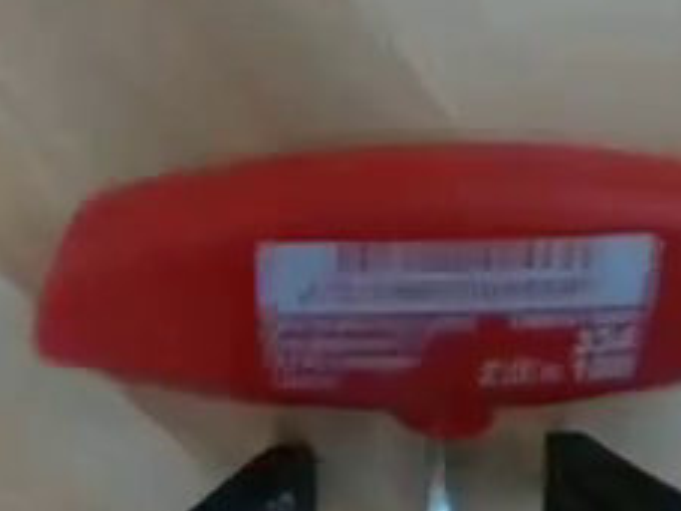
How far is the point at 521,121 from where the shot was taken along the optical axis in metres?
0.10

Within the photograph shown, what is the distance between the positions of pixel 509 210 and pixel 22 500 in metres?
0.06

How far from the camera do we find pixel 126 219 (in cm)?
8.5

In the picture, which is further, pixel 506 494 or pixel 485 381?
pixel 506 494

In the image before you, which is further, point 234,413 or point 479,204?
point 234,413

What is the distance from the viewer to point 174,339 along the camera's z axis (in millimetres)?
87

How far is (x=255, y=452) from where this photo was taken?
105mm

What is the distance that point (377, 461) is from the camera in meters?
0.11

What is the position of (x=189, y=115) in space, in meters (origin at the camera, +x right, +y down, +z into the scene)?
(-0.014, -0.013, 0.093)

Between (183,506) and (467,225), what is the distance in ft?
0.16

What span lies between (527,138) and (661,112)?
0.01 m

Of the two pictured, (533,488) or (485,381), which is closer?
(485,381)

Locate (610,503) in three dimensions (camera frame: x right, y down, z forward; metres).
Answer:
(0.025, 0.023, 0.088)

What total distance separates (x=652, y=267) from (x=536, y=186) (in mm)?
13

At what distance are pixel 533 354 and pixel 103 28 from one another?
4.9 cm

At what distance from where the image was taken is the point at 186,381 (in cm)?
8.9

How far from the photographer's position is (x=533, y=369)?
89mm

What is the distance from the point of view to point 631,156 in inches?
3.45

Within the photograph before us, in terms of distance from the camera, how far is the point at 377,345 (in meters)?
0.09

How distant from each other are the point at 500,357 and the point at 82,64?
47 mm

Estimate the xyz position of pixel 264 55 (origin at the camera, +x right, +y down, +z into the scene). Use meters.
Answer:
(-0.007, -0.019, 0.092)
